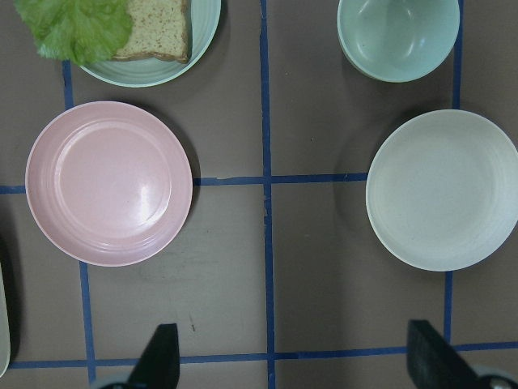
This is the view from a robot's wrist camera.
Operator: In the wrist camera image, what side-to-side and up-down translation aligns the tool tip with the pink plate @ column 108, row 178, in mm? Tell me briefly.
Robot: Roughly 207 millimetres left and 43 millimetres up.
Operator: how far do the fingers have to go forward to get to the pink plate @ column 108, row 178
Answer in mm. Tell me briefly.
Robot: Still 318 millimetres.
